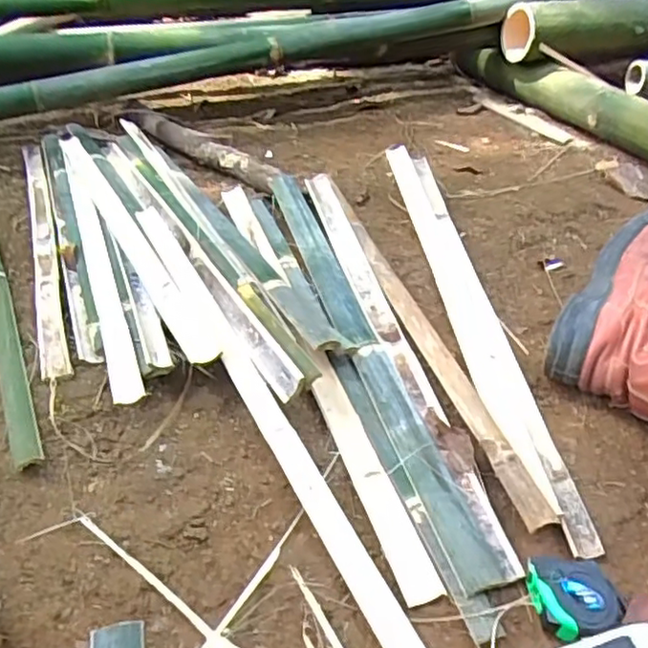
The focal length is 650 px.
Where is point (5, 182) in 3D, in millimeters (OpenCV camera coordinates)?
(-631, -281, 1287)

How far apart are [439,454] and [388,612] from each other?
0.561ft

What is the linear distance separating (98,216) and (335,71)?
42.55 inches

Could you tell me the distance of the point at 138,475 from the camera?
67.2 cm

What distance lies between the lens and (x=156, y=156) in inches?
47.67

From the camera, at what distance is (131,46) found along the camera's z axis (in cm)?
146.9

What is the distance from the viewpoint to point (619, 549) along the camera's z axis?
641 millimetres

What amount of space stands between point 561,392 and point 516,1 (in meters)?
1.120

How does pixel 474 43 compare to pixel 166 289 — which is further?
pixel 474 43

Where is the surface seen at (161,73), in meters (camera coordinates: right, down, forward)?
(-0.333, -0.512, 1.327)

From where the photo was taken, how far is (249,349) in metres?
0.756

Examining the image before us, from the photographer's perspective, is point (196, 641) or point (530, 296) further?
point (530, 296)

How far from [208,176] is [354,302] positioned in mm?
555

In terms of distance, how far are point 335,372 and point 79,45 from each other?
1.083 metres

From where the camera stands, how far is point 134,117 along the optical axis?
4.824 feet

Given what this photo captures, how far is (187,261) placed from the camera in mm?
885

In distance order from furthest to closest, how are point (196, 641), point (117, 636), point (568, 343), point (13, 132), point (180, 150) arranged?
point (13, 132), point (180, 150), point (568, 343), point (196, 641), point (117, 636)

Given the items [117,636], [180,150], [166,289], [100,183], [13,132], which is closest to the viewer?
[117,636]

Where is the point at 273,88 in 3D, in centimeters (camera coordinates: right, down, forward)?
(-13.7, -64.3, 177.5)

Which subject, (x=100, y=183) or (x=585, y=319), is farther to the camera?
(x=100, y=183)

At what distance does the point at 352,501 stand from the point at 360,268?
389mm

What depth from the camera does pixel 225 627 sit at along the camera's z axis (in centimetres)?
55.9

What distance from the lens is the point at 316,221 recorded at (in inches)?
40.02
